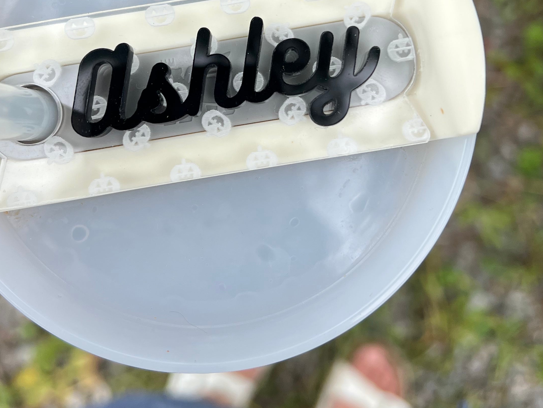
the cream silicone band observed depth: 16 centimetres
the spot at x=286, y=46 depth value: 15 centimetres
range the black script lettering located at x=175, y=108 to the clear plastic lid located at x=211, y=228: 3 centimetres
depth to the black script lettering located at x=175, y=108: 15 centimetres
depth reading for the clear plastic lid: 17 centimetres
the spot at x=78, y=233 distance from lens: 17 centimetres
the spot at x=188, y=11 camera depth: 16 centimetres
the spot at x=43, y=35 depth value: 16 centimetres
